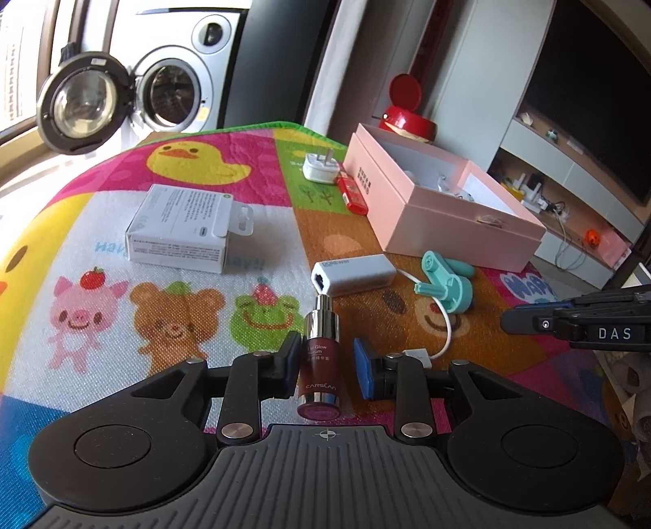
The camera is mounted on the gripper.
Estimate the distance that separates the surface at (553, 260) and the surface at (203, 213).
244.4 cm
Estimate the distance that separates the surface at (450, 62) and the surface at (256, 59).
101.7 cm
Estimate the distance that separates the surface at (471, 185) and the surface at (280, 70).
98.7 cm
